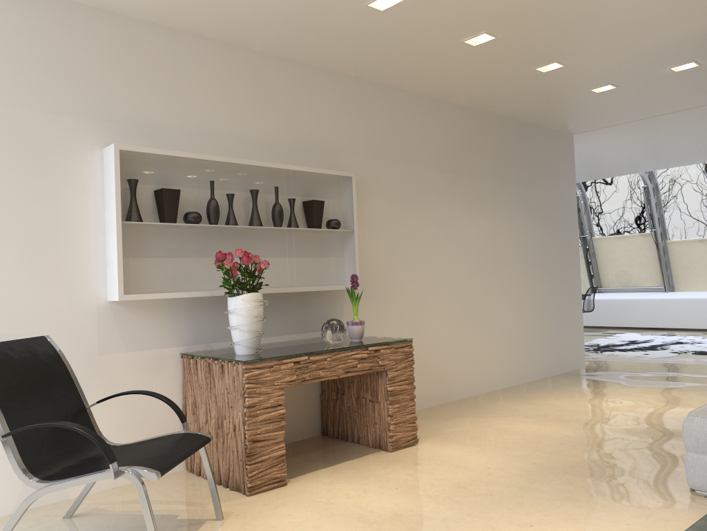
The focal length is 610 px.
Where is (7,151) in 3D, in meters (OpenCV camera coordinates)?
(-1.90, -0.62, 3.36)

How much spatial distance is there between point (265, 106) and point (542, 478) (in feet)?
10.3

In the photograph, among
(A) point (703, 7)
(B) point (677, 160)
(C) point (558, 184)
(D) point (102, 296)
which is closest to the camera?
(D) point (102, 296)

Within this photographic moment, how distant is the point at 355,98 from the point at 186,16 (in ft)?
5.50

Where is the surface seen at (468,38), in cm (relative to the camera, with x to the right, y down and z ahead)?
(84, -165, 445)

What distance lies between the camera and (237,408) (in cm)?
348

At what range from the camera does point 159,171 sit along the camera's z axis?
3.77m

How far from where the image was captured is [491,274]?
634cm

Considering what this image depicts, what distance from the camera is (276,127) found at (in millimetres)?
4596

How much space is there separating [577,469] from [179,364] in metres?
2.55

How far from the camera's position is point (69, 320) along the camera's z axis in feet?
11.6

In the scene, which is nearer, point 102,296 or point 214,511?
point 214,511

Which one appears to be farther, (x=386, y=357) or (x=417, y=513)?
(x=386, y=357)

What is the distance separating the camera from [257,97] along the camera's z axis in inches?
177

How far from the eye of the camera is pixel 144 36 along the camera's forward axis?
3.93 metres

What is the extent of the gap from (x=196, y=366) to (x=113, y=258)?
2.71ft

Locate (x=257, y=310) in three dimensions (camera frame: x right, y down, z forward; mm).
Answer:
(-581, 275, 3722)

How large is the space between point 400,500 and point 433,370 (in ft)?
8.10

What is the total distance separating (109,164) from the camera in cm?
364

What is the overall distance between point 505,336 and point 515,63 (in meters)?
2.80

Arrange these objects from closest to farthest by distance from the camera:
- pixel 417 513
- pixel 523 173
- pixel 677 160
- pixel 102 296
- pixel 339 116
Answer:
pixel 417 513 → pixel 102 296 → pixel 339 116 → pixel 523 173 → pixel 677 160

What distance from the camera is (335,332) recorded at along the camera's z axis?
406 cm

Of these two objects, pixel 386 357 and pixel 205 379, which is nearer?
pixel 205 379
